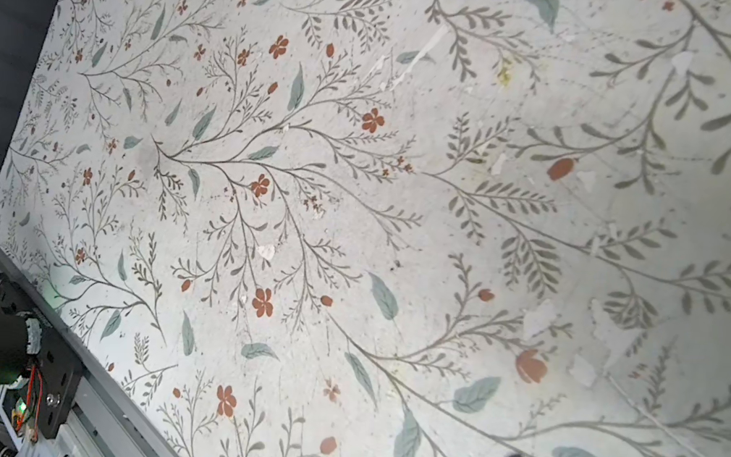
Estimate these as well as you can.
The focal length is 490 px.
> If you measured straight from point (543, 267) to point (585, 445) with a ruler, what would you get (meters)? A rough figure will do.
about 0.07 meters
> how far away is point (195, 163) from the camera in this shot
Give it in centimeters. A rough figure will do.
about 36 centimeters
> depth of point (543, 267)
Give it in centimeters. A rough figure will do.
about 23 centimeters
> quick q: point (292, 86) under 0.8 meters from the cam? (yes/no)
yes
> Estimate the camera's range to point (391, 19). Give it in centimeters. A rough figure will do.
about 29 centimeters
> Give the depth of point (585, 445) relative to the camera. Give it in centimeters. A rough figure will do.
about 21 centimeters
